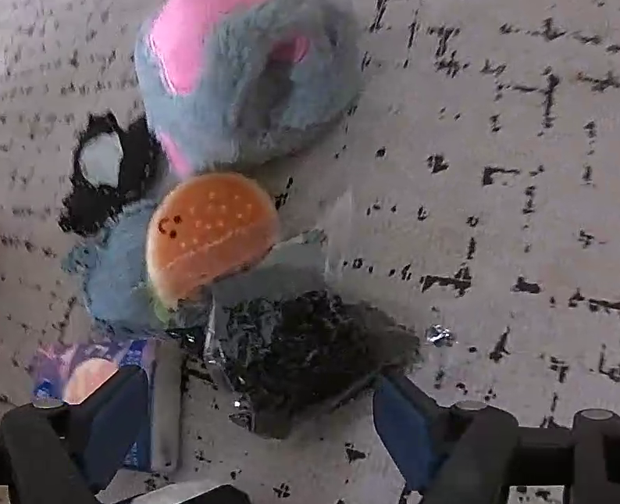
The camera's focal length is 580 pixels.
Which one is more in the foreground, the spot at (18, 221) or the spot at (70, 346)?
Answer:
The spot at (70, 346).
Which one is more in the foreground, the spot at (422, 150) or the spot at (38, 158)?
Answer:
The spot at (422, 150).
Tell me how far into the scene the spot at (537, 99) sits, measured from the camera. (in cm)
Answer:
20.9 centimeters.
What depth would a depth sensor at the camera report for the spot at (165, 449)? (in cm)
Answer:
21.3 centimeters.
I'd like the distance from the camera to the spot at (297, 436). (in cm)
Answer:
19.9 centimeters.
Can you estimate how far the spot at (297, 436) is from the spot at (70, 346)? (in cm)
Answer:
10.6 centimeters.
